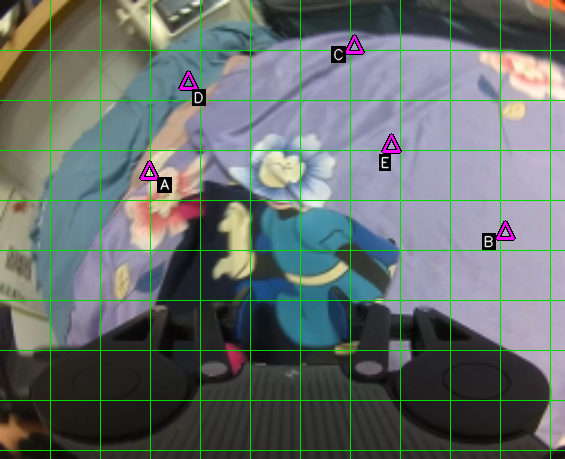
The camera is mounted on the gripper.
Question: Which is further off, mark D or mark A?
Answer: mark D

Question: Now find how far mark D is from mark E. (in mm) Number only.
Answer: 485

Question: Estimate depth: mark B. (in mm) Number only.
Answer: 168

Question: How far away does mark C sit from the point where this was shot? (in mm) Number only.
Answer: 362

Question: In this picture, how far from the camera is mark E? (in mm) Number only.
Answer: 255

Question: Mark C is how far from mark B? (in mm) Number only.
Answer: 386

